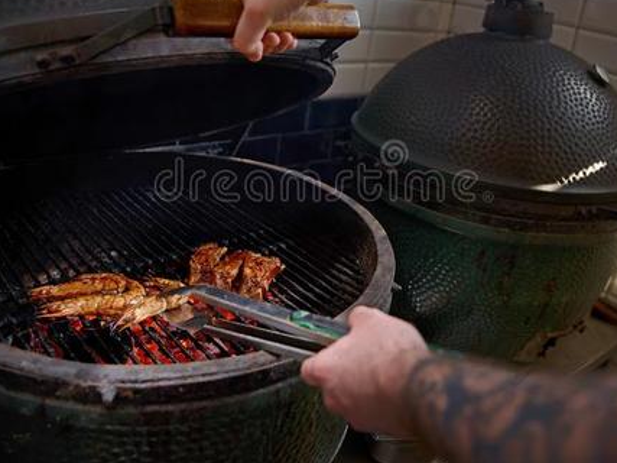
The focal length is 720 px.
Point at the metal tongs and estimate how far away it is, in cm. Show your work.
Pixel: (272, 320)
Endpoints: (172, 292), (337, 339)
Apparent size = √((337 − 172)² + (339 − 292)²) = 172 px
Real size ≈ 18.7 cm
Depth = focal length × real size / apparent size = 720 × 18.7 / 172 = 78.3 cm
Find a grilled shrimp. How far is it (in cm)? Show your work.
Pixel: (91, 306)
Endpoints: (38, 311), (145, 297)
Apparent size = √((145 − 38)² + (311 − 297)²) = 108 px
Real size ≈ 14.3 cm
Depth = focal length × real size / apparent size = 720 × 14.3 / 108 = 95.3 cm
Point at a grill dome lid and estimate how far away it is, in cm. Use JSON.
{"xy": [509, 115], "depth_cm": 117.1}
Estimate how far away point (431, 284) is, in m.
1.259
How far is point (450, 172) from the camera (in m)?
1.170
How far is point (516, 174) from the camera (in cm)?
115.3
